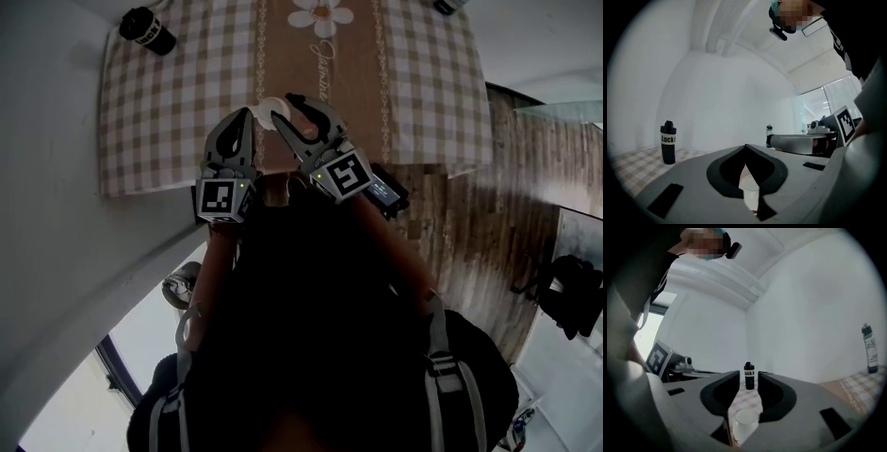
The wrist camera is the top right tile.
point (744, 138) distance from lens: 61.8 cm
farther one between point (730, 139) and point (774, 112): point (774, 112)
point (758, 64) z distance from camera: 100.7 cm
